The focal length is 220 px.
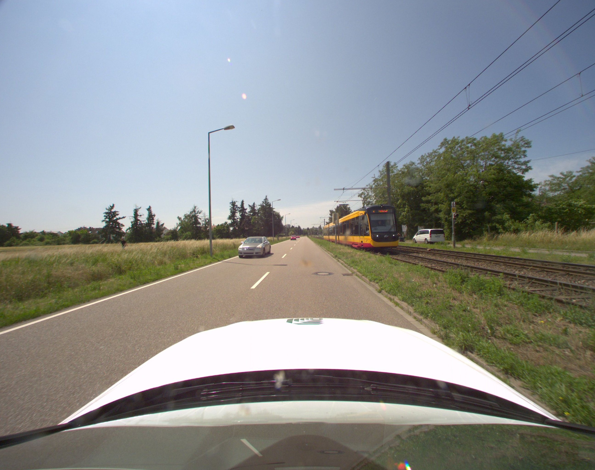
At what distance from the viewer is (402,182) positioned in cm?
3451

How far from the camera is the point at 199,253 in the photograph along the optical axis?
15.4 m

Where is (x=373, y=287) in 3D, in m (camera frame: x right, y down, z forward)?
(2.07, 1.53, 6.43)

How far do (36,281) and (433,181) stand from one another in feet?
130

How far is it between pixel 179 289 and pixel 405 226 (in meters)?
43.8

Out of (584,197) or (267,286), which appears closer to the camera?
(267,286)

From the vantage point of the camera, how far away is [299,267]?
10714mm

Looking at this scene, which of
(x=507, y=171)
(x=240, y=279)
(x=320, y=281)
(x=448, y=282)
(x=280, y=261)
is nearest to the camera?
(x=448, y=282)

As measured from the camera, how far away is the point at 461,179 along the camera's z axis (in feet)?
84.0

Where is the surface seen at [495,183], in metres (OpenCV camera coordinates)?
(21.58, -5.45, 24.73)

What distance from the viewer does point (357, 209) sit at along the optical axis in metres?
19.7

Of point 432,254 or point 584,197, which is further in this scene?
point 584,197

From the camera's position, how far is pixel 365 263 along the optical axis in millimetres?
9207

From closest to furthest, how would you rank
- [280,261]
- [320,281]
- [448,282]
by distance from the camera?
[448,282] → [320,281] → [280,261]

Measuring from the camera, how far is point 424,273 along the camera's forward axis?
6253 mm

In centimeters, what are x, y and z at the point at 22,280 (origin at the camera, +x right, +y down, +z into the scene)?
(-699, 115, 557)

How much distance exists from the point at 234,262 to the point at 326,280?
24.5 feet

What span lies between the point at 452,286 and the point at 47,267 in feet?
38.6

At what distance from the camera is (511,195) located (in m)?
24.2

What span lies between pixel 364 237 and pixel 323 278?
980 centimetres

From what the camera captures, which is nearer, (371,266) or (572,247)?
(371,266)

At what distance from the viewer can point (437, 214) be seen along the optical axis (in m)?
29.0

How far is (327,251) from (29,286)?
55.3ft
